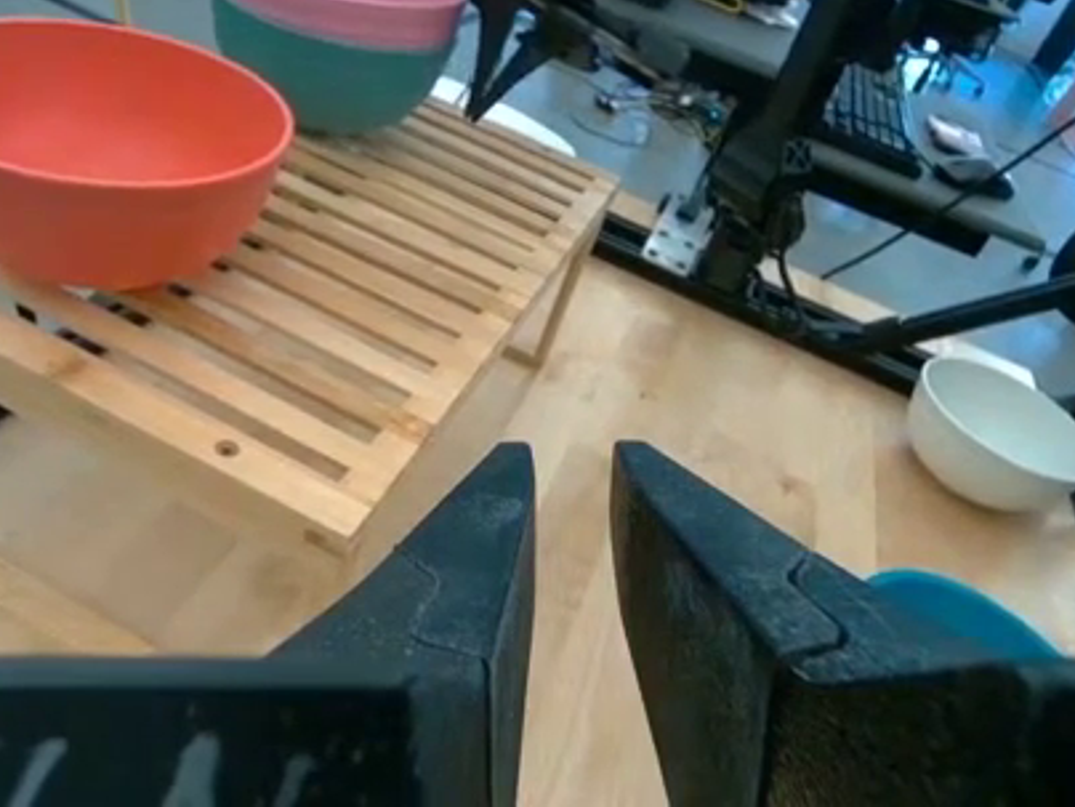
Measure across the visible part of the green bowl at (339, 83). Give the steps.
Actual size ≈ 12.2 cm
Edges: (222, 53), (428, 98)
Apparent size = √((428 − 222)² + (98 − 53)²) = 211 px
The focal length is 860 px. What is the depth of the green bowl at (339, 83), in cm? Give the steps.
Distance from the camera = focal length × actual size ÷ apparent size = 860 × 12.2 ÷ 211 = 49.7 cm
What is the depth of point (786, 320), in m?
0.836
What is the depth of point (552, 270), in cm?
47.9
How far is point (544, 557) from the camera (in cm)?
53.4
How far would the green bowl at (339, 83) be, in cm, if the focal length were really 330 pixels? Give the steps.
Distance from the camera = focal length × actual size ÷ apparent size = 330 × 12.2 ÷ 211 = 19.1 cm
